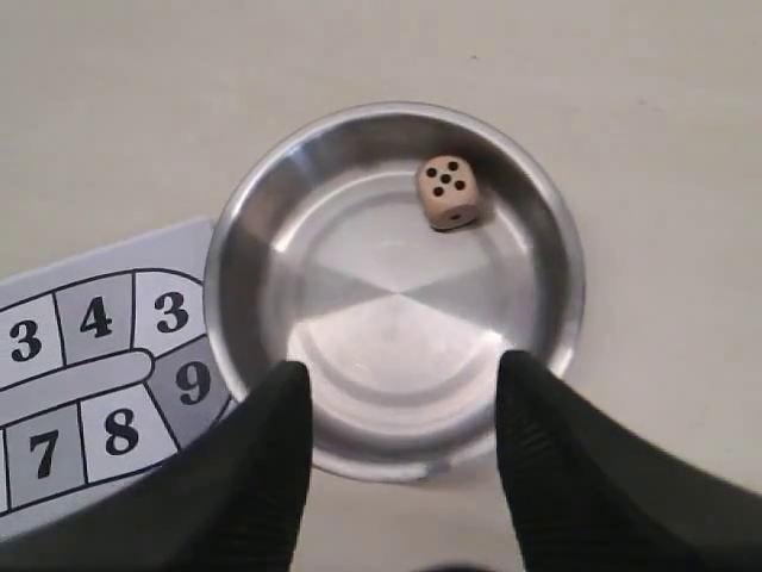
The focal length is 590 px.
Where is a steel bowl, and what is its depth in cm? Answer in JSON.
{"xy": [256, 228], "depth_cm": 31.0}
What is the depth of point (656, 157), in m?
0.317
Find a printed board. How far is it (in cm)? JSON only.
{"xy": [72, 359], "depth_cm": 32.8}
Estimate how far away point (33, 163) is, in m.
0.369
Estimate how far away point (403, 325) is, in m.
0.307
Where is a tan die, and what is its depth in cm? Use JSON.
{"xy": [449, 192], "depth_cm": 29.4}
